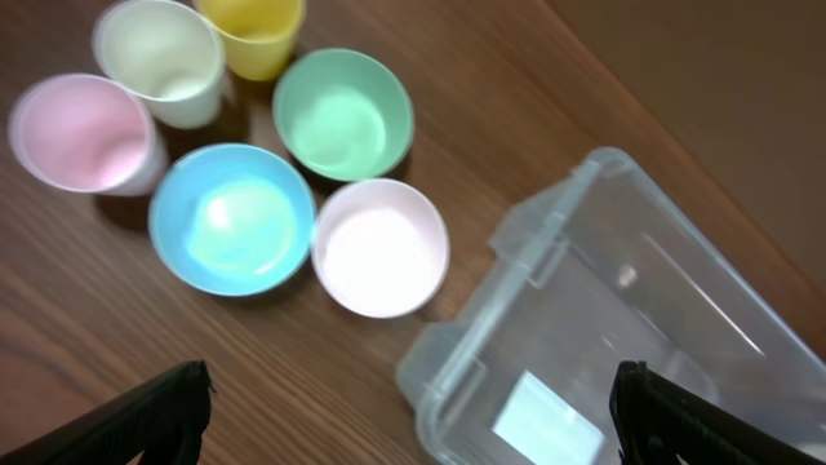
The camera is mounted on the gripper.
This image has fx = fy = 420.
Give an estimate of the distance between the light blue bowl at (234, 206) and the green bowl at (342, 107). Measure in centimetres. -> 13.9 centimeters
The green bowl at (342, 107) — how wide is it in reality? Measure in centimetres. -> 12.2 centimeters
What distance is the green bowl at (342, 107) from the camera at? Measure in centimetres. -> 41.0 centimeters
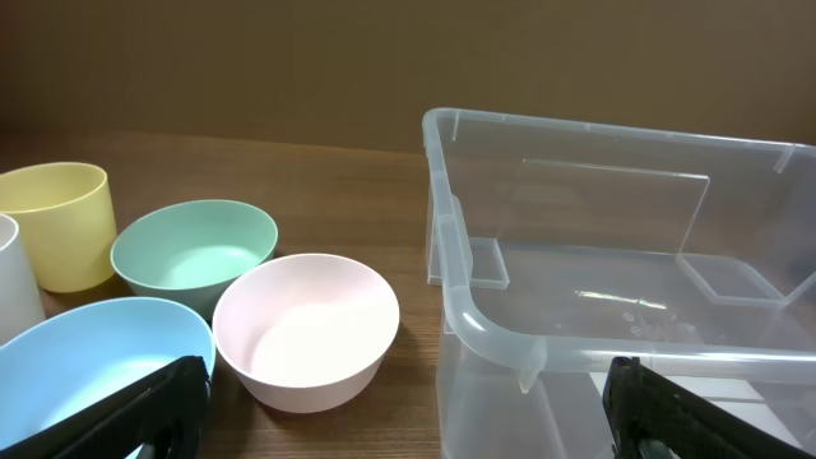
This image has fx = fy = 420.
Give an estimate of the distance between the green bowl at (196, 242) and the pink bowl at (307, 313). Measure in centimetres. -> 13.5 centimeters
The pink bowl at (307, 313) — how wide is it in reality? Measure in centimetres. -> 11.4 centimeters
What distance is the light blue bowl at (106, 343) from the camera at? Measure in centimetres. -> 26.3 centimeters
